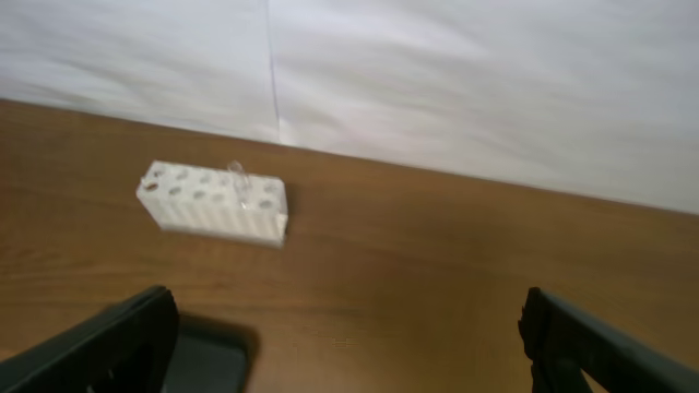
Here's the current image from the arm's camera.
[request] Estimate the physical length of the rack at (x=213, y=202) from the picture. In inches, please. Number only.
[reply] 7.6
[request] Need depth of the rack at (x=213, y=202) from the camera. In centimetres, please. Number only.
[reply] 45.2
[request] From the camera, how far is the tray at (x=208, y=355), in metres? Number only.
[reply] 0.420
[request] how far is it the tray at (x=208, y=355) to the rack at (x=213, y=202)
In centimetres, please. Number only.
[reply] 18.4
